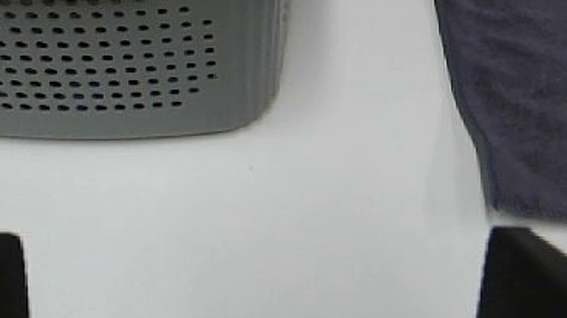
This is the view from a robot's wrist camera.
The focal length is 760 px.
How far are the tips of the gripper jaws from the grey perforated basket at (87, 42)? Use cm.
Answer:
27.1 cm.
